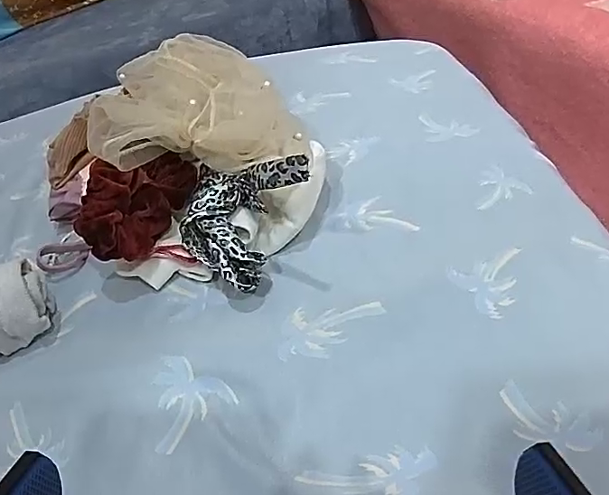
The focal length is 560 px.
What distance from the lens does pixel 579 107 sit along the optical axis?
1.641ft

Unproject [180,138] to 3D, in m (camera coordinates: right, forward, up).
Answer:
(-0.069, 0.301, 0.061)

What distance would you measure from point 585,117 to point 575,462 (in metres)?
0.401

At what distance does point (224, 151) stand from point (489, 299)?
16.6 cm

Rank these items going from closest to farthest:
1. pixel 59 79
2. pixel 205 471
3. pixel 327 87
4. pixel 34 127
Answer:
pixel 205 471
pixel 327 87
pixel 34 127
pixel 59 79

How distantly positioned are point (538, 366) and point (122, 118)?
26.1cm

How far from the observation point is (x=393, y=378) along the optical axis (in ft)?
0.840

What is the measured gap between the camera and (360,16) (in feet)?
2.775

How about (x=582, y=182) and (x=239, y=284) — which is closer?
(x=239, y=284)

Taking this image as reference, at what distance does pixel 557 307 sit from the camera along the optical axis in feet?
0.898

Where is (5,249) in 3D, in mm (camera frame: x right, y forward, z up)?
(-225, 378, 2)

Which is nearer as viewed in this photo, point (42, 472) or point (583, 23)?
point (42, 472)

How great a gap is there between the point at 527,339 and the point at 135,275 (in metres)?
0.225

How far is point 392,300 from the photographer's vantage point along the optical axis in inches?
11.54

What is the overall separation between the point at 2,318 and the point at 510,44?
54.8cm

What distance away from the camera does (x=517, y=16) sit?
0.533m

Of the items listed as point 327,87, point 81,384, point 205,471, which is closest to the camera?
point 205,471

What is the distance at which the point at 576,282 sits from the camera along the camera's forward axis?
0.285 metres

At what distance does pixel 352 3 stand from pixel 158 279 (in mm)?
672

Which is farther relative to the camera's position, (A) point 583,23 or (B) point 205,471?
(A) point 583,23

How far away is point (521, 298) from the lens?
0.281 metres

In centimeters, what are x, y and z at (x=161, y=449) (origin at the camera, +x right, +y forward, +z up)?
(-6.7, 24.1, -9.3)

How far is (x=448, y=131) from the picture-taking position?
16.47 inches
